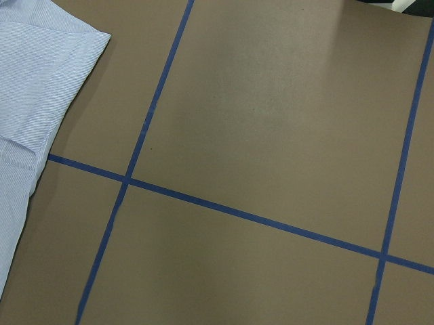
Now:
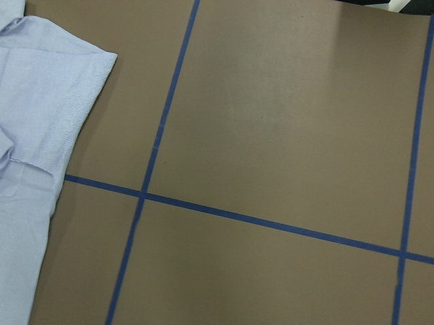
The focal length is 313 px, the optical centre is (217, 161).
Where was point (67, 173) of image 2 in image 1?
[51, 153]
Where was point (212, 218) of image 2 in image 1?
[196, 208]
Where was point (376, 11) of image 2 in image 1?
[379, 10]
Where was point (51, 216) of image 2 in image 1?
[30, 195]
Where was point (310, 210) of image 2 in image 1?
[296, 207]
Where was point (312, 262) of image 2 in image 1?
[294, 259]
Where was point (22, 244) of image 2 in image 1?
[0, 221]
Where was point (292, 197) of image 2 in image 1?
[278, 192]
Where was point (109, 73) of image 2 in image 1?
[101, 53]
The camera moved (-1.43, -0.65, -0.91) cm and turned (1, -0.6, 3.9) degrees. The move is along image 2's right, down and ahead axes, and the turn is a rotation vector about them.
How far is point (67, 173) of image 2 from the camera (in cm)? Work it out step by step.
In image 1: (51, 153)
Lens distortion: small
Corrected for the turn = (51, 153) rotated by (-1, 0.6, -3.9) degrees = (55, 170)
Disparity in x = 55 - 67 = -12 px
Pixels from centre = 55 - 217 = -162 px
Depth = (focal length · move right - pixels from centre · move ahead) / disparity = (313 · (-1.43) - (-162) · (-0.91)) / (-12) = (-447.59 - 147.42) / (-12) = -595.01 / (-12) = 49.6 cm
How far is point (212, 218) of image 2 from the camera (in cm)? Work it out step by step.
In image 1: (196, 208)
Lens distortion: small
Corrected for the turn = (196, 208) rotated by (-1, 0.6, -3.9) degrees = (203, 215)
Disparity in x = 203 - 212 = -9 px, too small to triangulate
Depth by eye ≈ 48.0 cm
